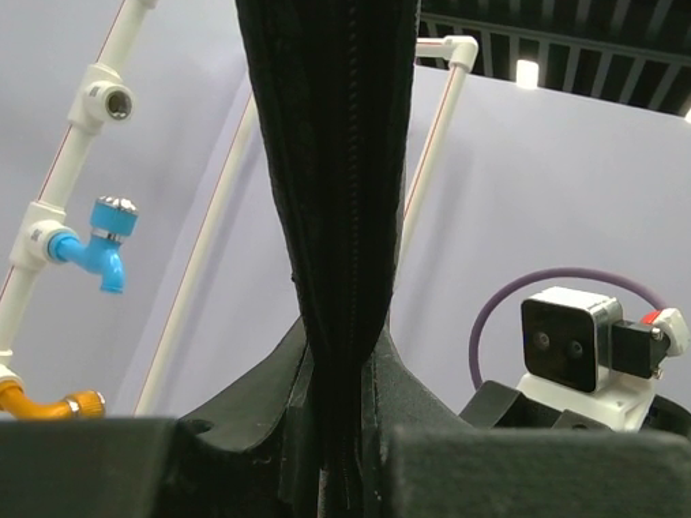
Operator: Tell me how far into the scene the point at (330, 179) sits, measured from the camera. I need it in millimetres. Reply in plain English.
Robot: The estimated depth of the point at (330, 179) from the camera is 81 mm.
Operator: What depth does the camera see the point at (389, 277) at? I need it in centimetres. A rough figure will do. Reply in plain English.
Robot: In camera coordinates, the point at (389, 277) has a depth of 10 cm.
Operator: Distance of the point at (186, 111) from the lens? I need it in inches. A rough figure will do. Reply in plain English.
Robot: The range from the camera to the point at (186, 111) is 38 in.
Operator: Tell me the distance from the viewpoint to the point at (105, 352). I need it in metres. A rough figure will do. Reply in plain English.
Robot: The z-distance from the camera to the point at (105, 352) is 0.97 m.
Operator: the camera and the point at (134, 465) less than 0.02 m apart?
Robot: no
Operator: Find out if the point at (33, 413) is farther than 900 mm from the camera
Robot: no
